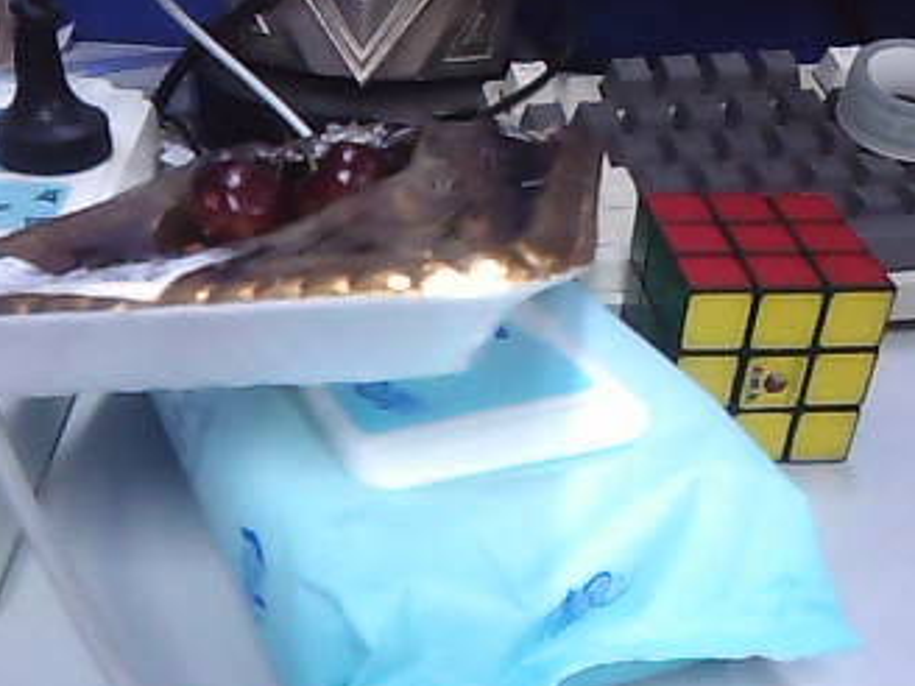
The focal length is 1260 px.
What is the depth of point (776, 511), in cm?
26.8
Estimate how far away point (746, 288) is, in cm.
31.6
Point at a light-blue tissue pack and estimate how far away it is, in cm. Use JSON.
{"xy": [428, 612], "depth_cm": 24.5}
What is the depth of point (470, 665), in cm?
24.5
